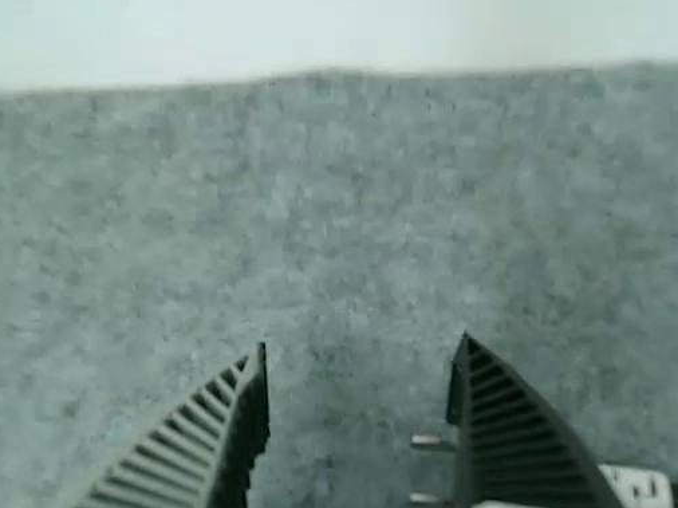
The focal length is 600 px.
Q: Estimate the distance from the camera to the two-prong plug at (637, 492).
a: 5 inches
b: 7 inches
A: a
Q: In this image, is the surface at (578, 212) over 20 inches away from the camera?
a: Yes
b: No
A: b
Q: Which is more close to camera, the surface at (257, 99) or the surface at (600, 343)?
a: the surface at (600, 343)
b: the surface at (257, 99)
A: a
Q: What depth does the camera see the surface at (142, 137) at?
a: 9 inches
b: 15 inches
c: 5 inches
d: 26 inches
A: a
